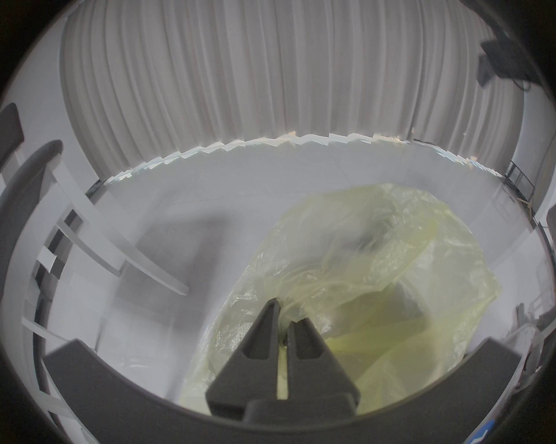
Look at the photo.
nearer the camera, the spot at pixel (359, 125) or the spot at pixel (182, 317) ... spot at pixel (182, 317)
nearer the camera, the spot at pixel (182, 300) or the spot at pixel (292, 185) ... spot at pixel (182, 300)
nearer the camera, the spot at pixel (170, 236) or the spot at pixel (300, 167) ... spot at pixel (170, 236)
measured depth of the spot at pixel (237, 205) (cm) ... 58.9
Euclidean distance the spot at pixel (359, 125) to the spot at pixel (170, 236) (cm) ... 141.0
